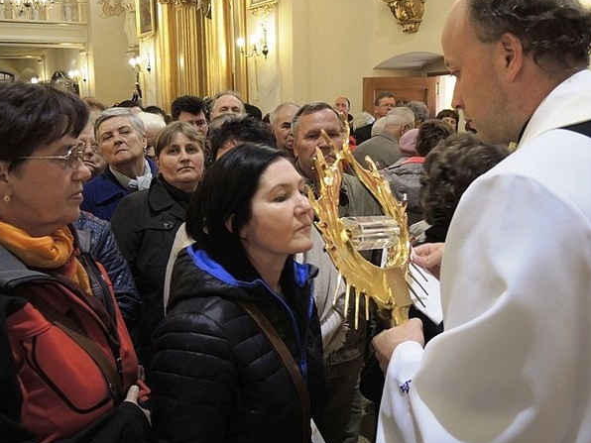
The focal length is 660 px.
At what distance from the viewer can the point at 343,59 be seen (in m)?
10.7

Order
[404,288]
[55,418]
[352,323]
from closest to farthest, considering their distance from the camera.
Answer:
[55,418] < [404,288] < [352,323]

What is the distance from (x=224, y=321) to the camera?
1.66 m

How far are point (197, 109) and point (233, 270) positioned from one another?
12.6 ft

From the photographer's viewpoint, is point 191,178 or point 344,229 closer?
point 344,229

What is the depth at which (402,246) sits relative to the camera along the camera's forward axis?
1.79m

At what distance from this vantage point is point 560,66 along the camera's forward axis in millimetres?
1431

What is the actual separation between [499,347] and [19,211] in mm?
1101

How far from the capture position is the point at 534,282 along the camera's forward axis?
44.6 inches

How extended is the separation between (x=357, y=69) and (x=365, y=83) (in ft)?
1.07

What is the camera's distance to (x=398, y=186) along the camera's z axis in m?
3.84

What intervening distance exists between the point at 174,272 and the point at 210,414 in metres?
0.46

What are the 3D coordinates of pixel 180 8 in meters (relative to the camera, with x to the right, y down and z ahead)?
(-2.60, -4.83, 14.73)

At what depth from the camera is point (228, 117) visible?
3.91 m

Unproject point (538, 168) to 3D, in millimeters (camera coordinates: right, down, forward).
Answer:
(436, -94, 1185)

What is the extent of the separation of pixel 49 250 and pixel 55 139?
0.27 meters

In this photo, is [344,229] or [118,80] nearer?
[344,229]

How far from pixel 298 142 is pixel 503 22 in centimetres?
223

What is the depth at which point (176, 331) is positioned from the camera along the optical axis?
163 centimetres

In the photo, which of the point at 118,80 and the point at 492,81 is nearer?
the point at 492,81

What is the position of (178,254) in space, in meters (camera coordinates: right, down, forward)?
(-0.35, 0.10, 1.94)

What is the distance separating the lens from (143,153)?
12.6 ft

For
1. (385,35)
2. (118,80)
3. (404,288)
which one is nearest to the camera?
(404,288)
